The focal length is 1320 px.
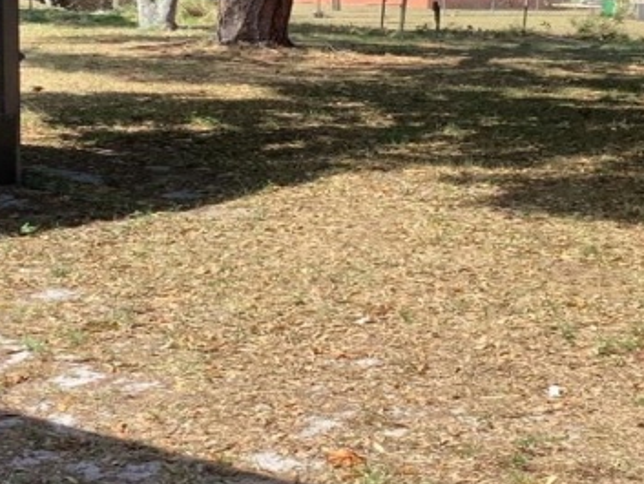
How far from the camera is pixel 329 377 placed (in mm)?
5244

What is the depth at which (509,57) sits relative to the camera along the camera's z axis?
75.6 feet

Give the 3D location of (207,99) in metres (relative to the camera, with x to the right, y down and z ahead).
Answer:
(-1.30, -1.62, 15.01)

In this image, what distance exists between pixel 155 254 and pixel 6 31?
2349 mm

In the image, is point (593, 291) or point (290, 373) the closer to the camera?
point (290, 373)

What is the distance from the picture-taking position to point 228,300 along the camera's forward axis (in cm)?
633

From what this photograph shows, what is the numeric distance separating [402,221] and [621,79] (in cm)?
1162

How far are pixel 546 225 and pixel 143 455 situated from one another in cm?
435

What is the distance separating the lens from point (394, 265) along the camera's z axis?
279 inches

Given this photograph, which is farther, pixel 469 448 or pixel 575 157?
pixel 575 157

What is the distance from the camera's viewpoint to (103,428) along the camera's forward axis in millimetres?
4657

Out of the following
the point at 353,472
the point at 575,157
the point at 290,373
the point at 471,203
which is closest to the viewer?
the point at 353,472

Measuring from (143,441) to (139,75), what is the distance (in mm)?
13353

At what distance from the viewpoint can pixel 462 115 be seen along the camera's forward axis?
1399 centimetres

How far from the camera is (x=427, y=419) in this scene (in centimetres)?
479

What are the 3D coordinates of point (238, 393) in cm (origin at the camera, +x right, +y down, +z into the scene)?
(-31, 57, 502)

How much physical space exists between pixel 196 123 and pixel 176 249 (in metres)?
5.66

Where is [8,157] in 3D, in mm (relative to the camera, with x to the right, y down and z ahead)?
(-2106, -568, 8976)

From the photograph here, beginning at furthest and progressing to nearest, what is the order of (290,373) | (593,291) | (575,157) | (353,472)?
(575,157) → (593,291) → (290,373) → (353,472)

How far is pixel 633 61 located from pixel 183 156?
1389 centimetres

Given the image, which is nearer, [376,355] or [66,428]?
[66,428]

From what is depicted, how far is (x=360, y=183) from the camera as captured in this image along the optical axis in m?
9.68

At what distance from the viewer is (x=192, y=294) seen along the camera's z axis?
21.1 ft
